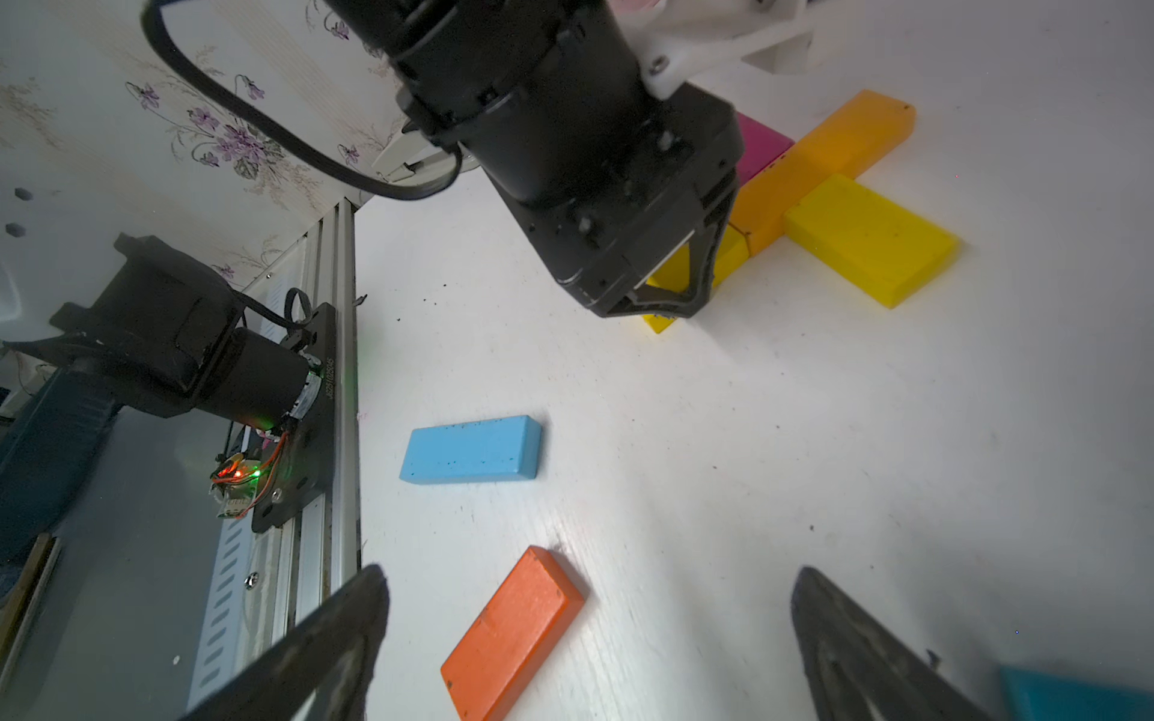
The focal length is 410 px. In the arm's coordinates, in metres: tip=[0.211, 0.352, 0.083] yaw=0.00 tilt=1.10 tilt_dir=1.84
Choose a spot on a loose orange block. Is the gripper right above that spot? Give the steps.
Loose orange block: at (515, 629)
Going straight down, the gripper lands at: (673, 608)
Error right in the picture ≈ -0.062 m
Error up in the picture ≈ -0.007 m
Picture right, in the arm's axes = (cos(yaw), sin(yaw)) = (cos(0.00), sin(0.00)) = (1.000, 0.000)
Picture up, in the arm's axes = (-sin(yaw), cos(yaw)) = (0.000, 1.000)
Move = error right × picture right + error up × picture up = -0.062 × (1.000, 0.000) + (-0.007) × (0.000, 1.000) = (-0.062, -0.007) m
Goal = tip + move = (0.211, 0.352) + (-0.062, -0.007) = (0.149, 0.345) m
Length of the move = √((-0.062)² + (-0.007)²) = 0.062 m
Lined up (within 0.02 m)? 0.062 ≥ 0.02, so no
